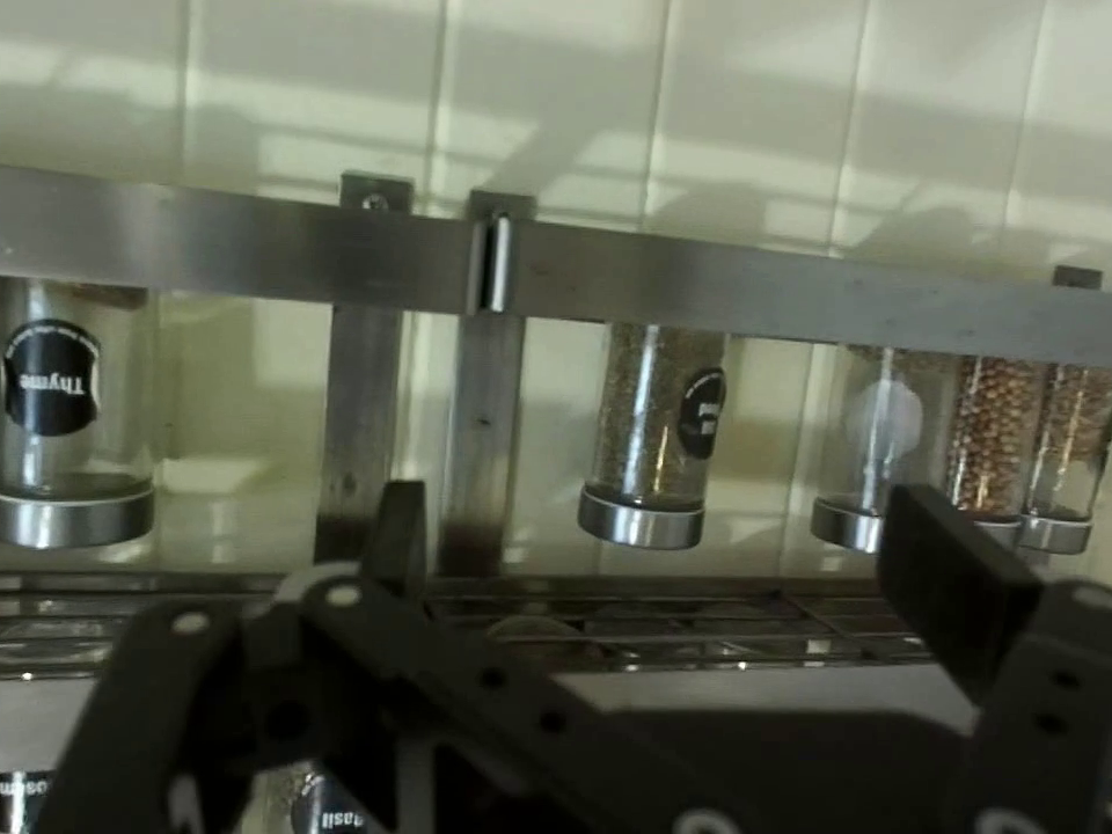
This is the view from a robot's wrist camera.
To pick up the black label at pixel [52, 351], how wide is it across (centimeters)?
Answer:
2.4cm
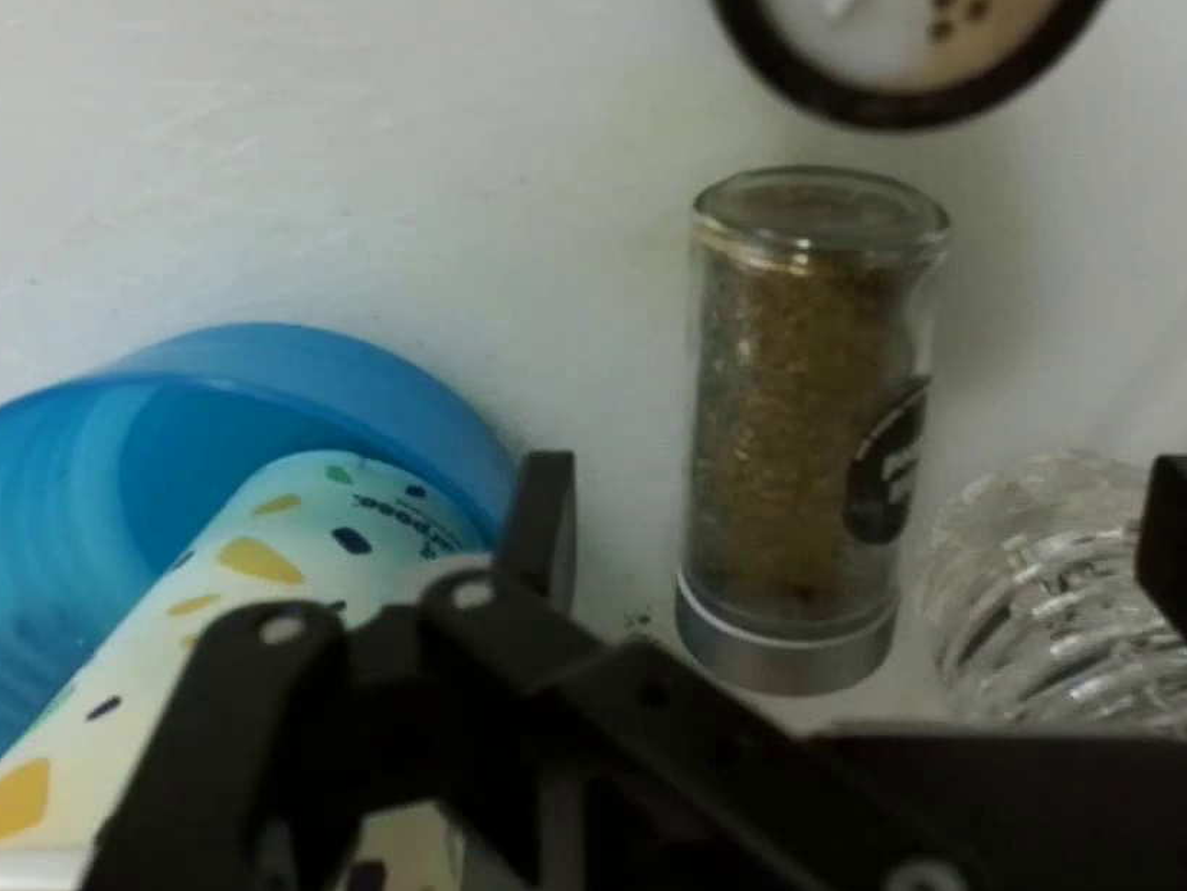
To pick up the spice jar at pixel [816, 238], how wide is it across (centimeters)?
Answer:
3.6cm
